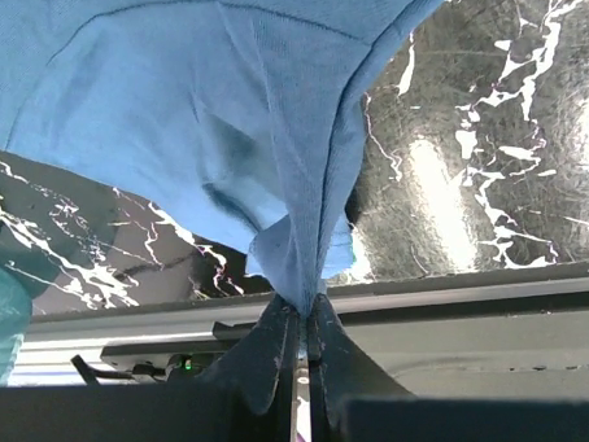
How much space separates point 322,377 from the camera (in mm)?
82

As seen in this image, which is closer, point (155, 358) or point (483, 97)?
point (483, 97)

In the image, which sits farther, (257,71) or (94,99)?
(94,99)

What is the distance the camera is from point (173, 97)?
0.20 m

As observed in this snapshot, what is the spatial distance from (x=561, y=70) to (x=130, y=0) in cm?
14.4

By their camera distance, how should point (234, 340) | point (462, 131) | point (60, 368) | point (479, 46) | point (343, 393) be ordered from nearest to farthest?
point (343, 393), point (479, 46), point (462, 131), point (234, 340), point (60, 368)

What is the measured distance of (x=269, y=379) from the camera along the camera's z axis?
0.08 meters

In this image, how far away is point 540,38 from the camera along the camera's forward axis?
0.511 feet

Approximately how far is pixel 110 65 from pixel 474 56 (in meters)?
0.13

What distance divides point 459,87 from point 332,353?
0.12 meters

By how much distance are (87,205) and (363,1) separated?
192 mm

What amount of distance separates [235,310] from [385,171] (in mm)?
169

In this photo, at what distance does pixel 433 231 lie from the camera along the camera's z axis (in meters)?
0.24

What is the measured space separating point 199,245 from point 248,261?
29mm

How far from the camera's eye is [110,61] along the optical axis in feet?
0.62

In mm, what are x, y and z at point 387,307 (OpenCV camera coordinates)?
(56, 52, 301)

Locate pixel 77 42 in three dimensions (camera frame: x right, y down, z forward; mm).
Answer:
(-79, -65, 186)

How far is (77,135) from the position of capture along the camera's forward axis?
0.22 metres

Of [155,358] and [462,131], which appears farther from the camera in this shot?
[155,358]

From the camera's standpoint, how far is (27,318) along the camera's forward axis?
1.225 ft

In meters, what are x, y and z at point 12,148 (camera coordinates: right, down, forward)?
(-0.129, -0.033, 0.235)

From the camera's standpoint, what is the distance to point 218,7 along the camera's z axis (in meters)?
0.16

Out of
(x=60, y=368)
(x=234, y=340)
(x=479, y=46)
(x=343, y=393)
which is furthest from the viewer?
(x=60, y=368)
